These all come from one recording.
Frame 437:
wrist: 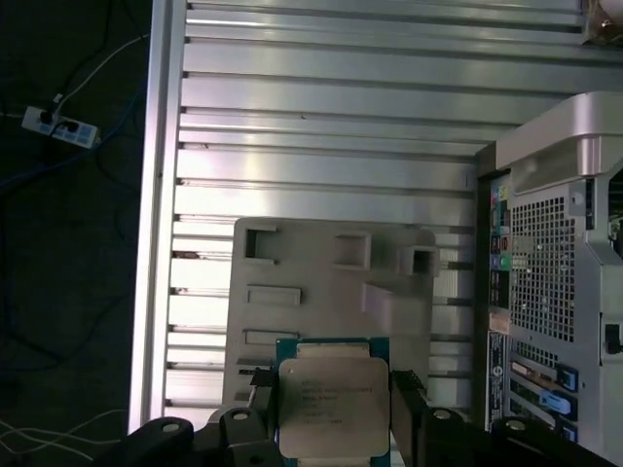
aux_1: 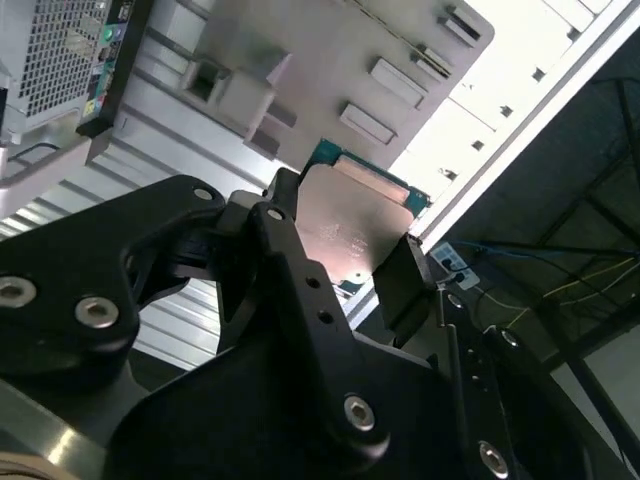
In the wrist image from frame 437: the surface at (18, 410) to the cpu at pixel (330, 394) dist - 149.4 centimeters
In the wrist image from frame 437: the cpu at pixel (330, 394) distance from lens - 14.3 centimeters
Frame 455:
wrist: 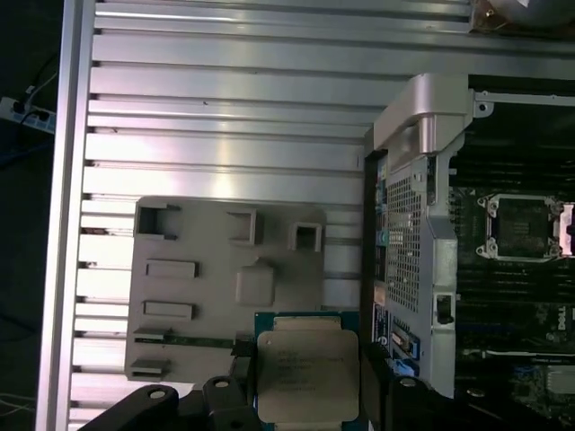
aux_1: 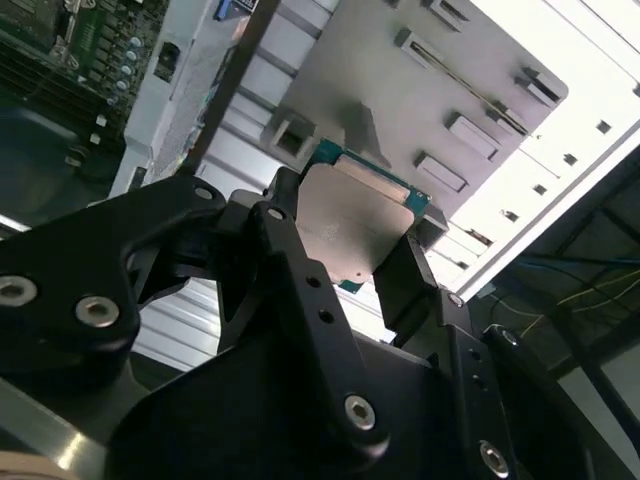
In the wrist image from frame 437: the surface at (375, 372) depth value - 14.4 centimeters
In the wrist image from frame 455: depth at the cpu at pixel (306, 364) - 14.5 centimeters
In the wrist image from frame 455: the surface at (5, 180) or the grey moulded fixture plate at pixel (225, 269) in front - the grey moulded fixture plate at pixel (225, 269)
